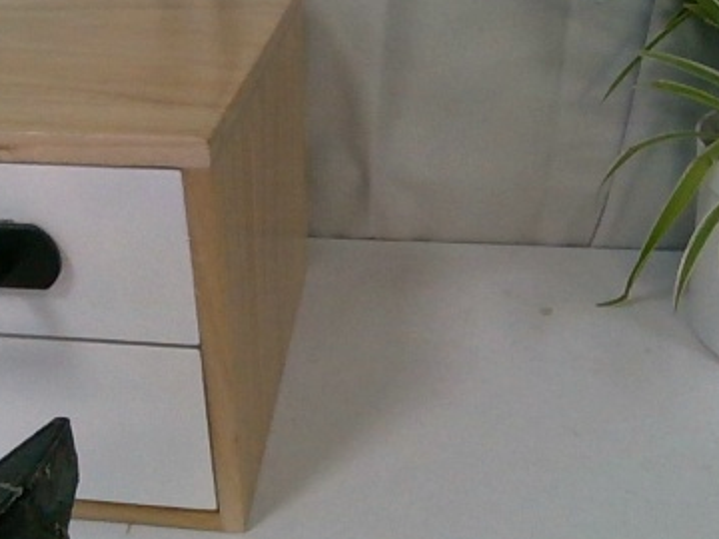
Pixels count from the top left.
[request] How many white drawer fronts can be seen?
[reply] Two drawer fronts
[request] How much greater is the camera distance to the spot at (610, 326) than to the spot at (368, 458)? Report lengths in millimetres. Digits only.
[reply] 109
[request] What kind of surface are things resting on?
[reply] They are resting on a plain white surface.
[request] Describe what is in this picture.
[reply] A light wooden cabinet with white drawer fronts and a black handle is on the left, a green leafy plant in a pale pot is at the right edge, and a dark gripper tip shows at the lower left.
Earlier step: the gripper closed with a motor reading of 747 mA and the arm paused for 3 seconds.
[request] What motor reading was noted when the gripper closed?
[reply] The motor reading was 747 mA.
